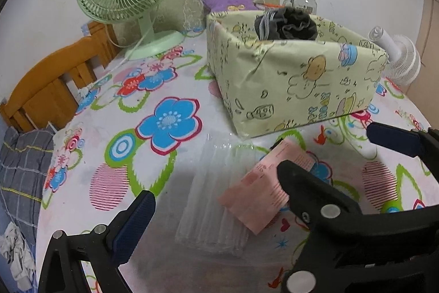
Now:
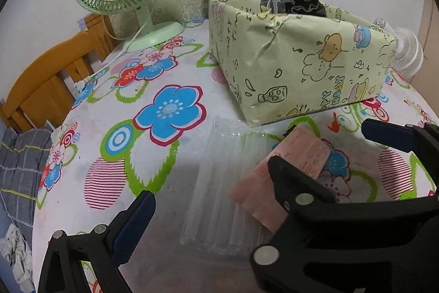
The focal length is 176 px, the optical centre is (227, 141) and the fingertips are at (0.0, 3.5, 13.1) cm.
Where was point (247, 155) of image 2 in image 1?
[236, 166]
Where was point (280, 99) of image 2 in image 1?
[267, 116]
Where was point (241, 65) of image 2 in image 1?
[232, 86]
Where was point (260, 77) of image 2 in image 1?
[248, 97]
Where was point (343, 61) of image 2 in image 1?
[328, 79]
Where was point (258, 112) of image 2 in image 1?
[248, 127]
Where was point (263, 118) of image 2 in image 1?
[252, 132]
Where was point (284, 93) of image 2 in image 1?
[271, 111]
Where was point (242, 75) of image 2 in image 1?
[233, 95]
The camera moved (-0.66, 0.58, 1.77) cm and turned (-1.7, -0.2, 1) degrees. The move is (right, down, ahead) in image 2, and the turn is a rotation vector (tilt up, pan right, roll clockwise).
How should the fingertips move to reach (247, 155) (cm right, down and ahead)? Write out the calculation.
Match in image 1: (236, 166)
Lens distortion: small
Corrected for the turn = (236, 166) rotated by (1.7, 0.2, -1) degrees = (237, 161)
Disparity in x = 237 - 247 = -10 px
Pixels from centre = 237 - 227 = 10 px
Depth = (focal length * move right - pixels from centre * move ahead) / disparity = (176 * (-0.66) - 10 * 1.77) / (-10) = (-116.16 - 17.7) / (-10) = -133.86 / (-10) = 13.4 cm
Right of the camera = (x - centre x) * depth / focal length = (247 - 227) * 13.4 / 176 = 1.5 cm
Down from the camera = (y - centre y) * depth / focal length = (155 - 141) * 13.4 / 176 = 1.1 cm
Offset = (right, down, depth) - fingertips = (1.5, 1.1, 13.4) - (0.0, 3.5, 13.1) = (1.5, -2.4, 0.3) cm
Would closing now pinch that exact spot? no
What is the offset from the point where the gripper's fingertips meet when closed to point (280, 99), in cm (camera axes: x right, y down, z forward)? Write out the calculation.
Match in image 1: (267, 116)
Lens distortion: too large to triangulate
Depth: about 13.0 cm
Right of the camera: about 4.2 cm
Down from the camera: about -3.3 cm
Offset = (right, down, depth) - fingertips = (4.2, -3.3, 13.0) - (0.0, 3.5, 13.1) = (4.2, -6.8, -0.1) cm
Would closing now pinch that exact spot? no
